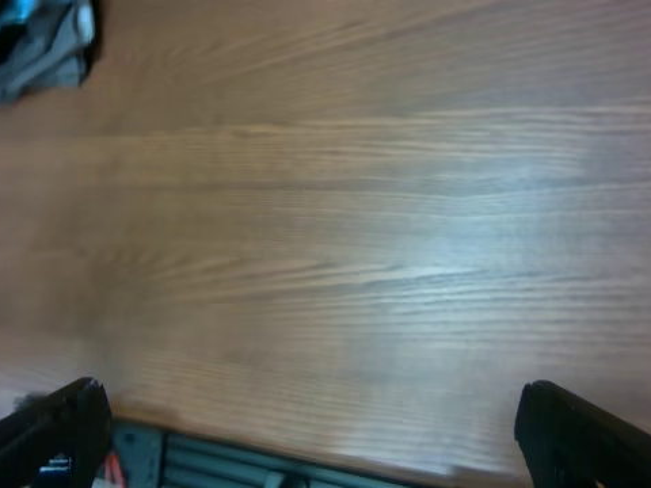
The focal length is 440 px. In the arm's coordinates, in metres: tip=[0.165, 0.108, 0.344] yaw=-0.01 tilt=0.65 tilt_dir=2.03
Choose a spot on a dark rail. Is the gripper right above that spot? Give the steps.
Dark rail: at (248, 460)
Going straight down, the gripper lands at: (432, 327)
Offset right in the image ≈ -0.191 m
Offset up in the image ≈ -0.142 m
Image right, in the arm's axes = (cos(yaw), sin(yaw)) = (cos(-0.01), sin(-0.01)) = (1.000, -0.010)
Image up, in the arm's axes = (-sin(yaw), cos(yaw)) = (0.010, 1.000)
Move = offset right * image right + offset up * image up = -0.191 * (1.000, -0.010) + (-0.142) * (0.010, 1.000) = (-0.192, -0.140) m
New position = tip + move = (0.165, 0.108) + (-0.192, -0.140) = (-0.027, -0.032) m
Distance to move = sqrt((-0.192)^2 + (-0.140)^2) = 0.238 m
Lined up (within 0.02 m)? 0.238 >= 0.02, so no
